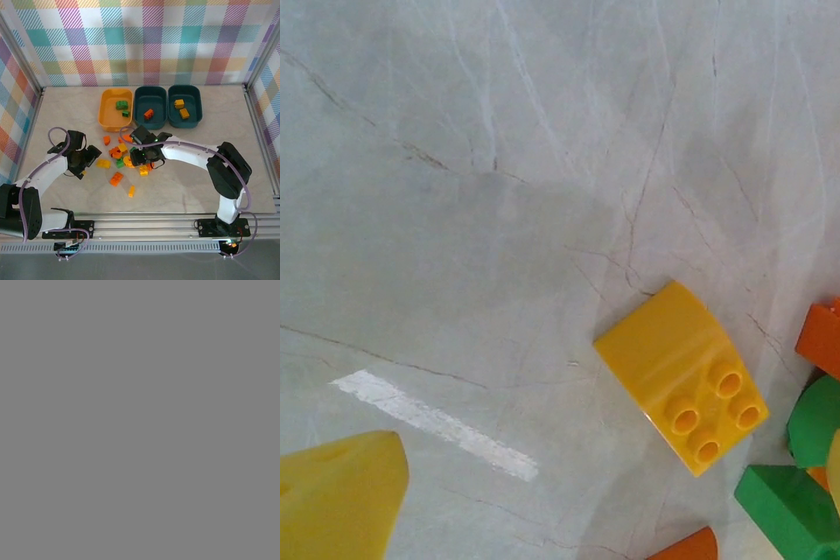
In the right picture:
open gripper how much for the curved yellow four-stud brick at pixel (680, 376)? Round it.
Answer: Probably around 3 centimetres.
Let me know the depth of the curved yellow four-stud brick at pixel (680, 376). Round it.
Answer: Depth: 13 centimetres.
